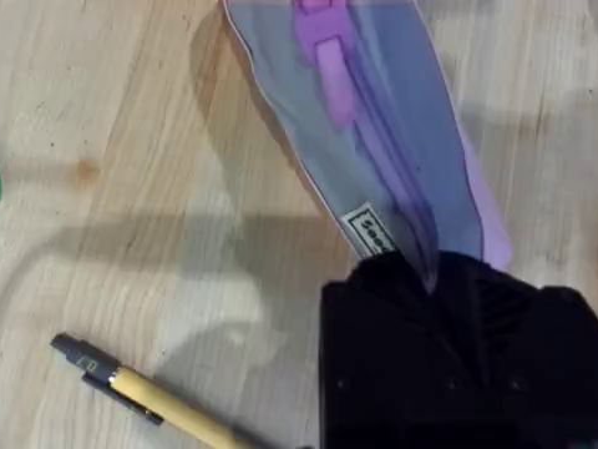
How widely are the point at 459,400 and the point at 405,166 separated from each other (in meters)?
0.092

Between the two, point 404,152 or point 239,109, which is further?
point 239,109

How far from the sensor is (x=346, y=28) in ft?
0.554

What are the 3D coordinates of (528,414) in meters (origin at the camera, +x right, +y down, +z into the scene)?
(0.053, 0.043, 0.102)

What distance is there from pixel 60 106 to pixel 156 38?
6.2 cm

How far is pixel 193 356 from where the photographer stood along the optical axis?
23.1 centimetres

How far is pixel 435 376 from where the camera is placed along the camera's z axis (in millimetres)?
121

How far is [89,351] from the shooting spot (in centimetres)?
21.9

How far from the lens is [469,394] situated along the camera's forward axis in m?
0.111

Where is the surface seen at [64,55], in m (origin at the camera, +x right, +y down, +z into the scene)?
(-0.122, -0.088, 0.241)

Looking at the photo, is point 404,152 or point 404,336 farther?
point 404,152

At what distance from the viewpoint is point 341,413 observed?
114mm

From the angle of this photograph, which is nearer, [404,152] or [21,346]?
[404,152]

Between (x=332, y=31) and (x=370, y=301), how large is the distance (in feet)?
0.325

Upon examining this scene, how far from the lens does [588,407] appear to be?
104mm

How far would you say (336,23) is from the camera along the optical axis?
16.8 centimetres

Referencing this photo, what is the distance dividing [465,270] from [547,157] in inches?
6.19

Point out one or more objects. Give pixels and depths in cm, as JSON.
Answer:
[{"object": "small label", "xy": [371, 233], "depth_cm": 18.0}, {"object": "yellow pen", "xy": [153, 399], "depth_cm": 21.8}]
